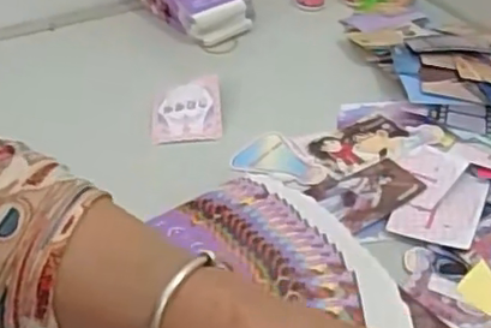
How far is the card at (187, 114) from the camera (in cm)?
63.5
